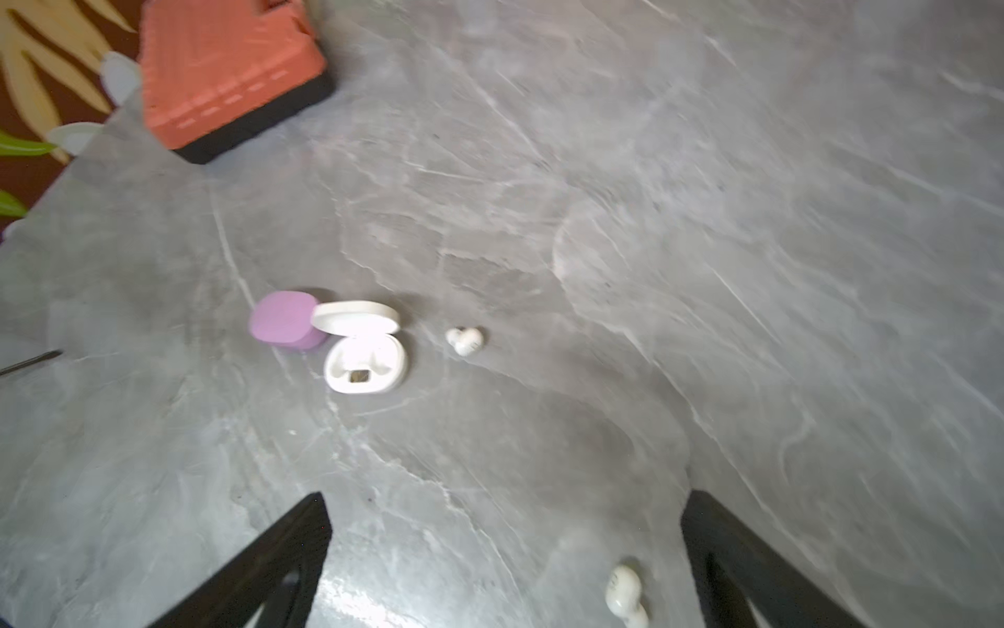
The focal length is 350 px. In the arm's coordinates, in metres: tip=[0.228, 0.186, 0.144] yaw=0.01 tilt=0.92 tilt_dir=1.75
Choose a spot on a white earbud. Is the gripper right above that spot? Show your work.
White earbud: at (625, 607)
Spot straight below the gripper: (543, 500)
Offset right in the image: about 0.041 m
Offset up in the image: about -0.045 m
Image right, in the arm's axes = (cos(yaw), sin(yaw)) = (cos(0.01), sin(0.01)) = (1.000, 0.010)
Image up, in the arm's axes = (-sin(yaw), cos(yaw)) = (-0.010, 1.000)
Move = offset right * image right + offset up * image up = 0.041 * (1.000, 0.010) + (-0.045) * (-0.010, 1.000) = (0.041, -0.045) m
Target = tip + move = (0.228, 0.186) + (0.041, -0.045) = (0.269, 0.141) m
Distance to move = sqrt(0.041^2 + (-0.045)^2) = 0.061 m
Lined up (within 0.02 m)? 0.061 >= 0.02, so no
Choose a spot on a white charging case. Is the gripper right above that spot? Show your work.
White charging case: at (367, 358)
Spot straight below the gripper: (543, 500)
Offset right in the image: about -0.119 m
Offset up in the image: about 0.085 m
Image right, in the arm's axes = (cos(yaw), sin(yaw)) = (cos(0.01), sin(0.01)) = (1.000, 0.010)
Image up, in the arm's axes = (-sin(yaw), cos(yaw)) = (-0.010, 1.000)
Move = offset right * image right + offset up * image up = -0.119 * (1.000, 0.010) + 0.085 * (-0.010, 1.000) = (-0.120, 0.084) m
Target = tip + move = (0.228, 0.186) + (-0.120, 0.084) = (0.108, 0.270) m
Distance to move = sqrt((-0.120)^2 + 0.084^2) = 0.146 m
Lined up (within 0.02 m)? 0.146 >= 0.02, so no
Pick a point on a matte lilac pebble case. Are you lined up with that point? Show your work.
Matte lilac pebble case: at (280, 325)
Spot straight below the gripper: (543, 500)
Offset right in the image: about -0.191 m
Offset up in the image: about 0.111 m
Image right, in the arm's axes = (cos(yaw), sin(yaw)) = (cos(0.01), sin(0.01)) = (1.000, 0.010)
Image up, in the arm's axes = (-sin(yaw), cos(yaw)) = (-0.010, 1.000)
Move = offset right * image right + offset up * image up = -0.191 * (1.000, 0.010) + 0.111 * (-0.010, 1.000) = (-0.192, 0.109) m
Target = tip + move = (0.228, 0.186) + (-0.192, 0.109) = (0.036, 0.295) m
Distance to move = sqrt((-0.192)^2 + 0.109^2) = 0.221 m
Lined up (within 0.02 m)? 0.221 >= 0.02, so no
